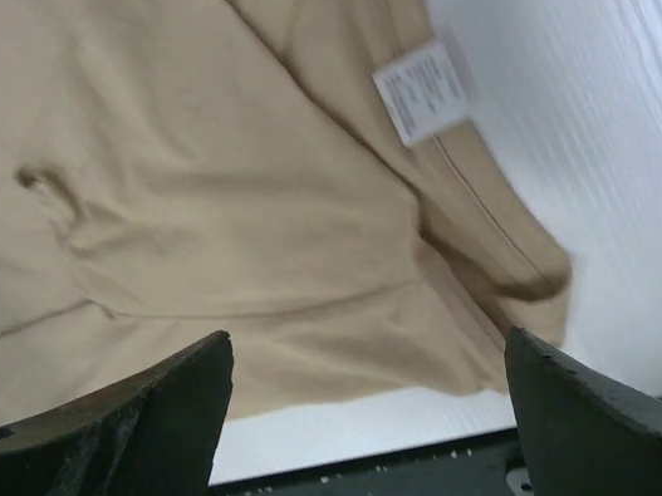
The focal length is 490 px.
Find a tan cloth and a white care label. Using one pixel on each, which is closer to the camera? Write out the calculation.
Tan cloth: pixel (227, 182), depth ≈ 24.2 cm
White care label: pixel (421, 91), depth ≈ 19.6 cm
Comparison: 19.6 < 24.2
Answer: white care label
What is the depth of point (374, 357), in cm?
26.8
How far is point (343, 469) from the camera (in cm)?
32.8
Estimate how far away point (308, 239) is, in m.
0.24
